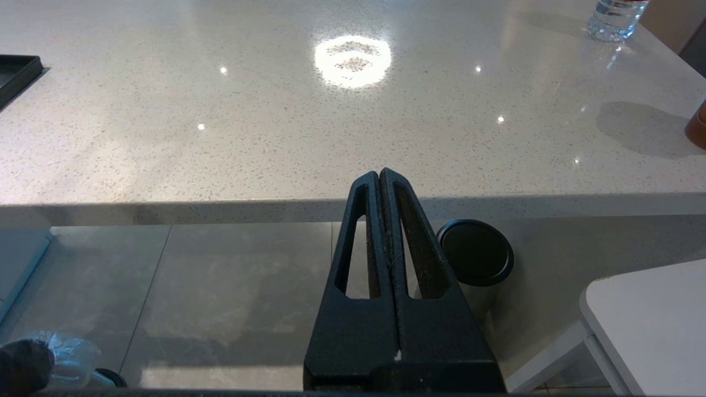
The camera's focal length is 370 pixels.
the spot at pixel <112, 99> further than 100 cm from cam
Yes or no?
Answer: No
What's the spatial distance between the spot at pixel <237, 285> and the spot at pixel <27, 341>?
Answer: About 51.3 cm
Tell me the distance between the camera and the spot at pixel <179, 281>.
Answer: About 116.7 cm
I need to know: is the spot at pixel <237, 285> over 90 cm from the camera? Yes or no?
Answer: Yes
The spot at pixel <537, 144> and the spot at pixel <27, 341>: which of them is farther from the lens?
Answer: The spot at pixel <27, 341>
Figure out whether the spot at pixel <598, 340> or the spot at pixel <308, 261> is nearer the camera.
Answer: The spot at pixel <598, 340>
